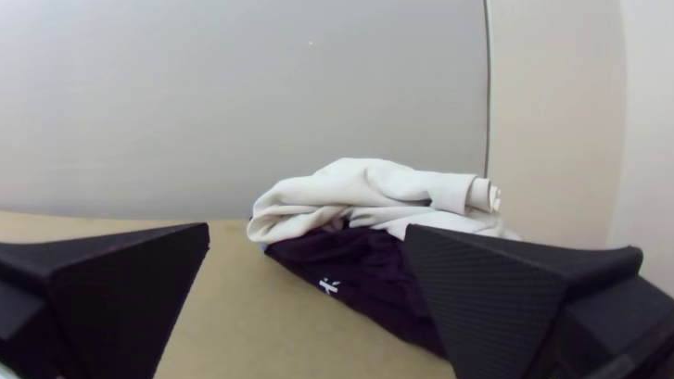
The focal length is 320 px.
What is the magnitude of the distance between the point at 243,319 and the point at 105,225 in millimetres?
365

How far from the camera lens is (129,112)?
0.496 m

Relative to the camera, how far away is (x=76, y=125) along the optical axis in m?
0.466

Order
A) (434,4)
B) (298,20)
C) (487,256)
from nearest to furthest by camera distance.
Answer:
(487,256)
(298,20)
(434,4)

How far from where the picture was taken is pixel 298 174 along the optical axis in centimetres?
62.2

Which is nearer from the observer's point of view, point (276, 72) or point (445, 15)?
point (276, 72)

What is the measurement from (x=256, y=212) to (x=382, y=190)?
15.3 centimetres

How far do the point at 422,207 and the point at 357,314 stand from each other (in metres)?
0.130

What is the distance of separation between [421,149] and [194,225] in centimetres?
64.1

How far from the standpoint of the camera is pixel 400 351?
26.0 cm

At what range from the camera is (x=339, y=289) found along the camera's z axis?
1.067 ft

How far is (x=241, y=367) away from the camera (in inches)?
9.17

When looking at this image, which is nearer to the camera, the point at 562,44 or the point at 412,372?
the point at 412,372

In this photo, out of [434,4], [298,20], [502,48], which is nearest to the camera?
[298,20]

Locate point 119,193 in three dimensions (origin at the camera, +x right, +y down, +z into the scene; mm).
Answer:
(-431, 20, 529)

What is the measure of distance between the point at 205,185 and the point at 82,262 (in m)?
0.569

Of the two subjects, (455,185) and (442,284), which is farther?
(455,185)

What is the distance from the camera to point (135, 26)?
0.452 m

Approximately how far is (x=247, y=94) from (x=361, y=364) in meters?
0.486

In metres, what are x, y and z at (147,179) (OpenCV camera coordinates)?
(-0.364, -0.011, 0.540)

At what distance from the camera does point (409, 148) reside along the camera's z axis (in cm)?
67.6

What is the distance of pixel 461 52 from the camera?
64.9cm

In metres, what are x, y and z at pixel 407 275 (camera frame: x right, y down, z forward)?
(0.061, 0.075, 0.266)
